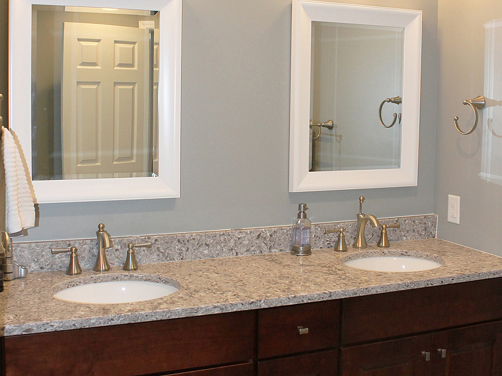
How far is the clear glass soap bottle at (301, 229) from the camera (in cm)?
182.8
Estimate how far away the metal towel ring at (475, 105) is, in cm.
185.6
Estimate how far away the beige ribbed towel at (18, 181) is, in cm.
139.8
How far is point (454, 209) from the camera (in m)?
2.029
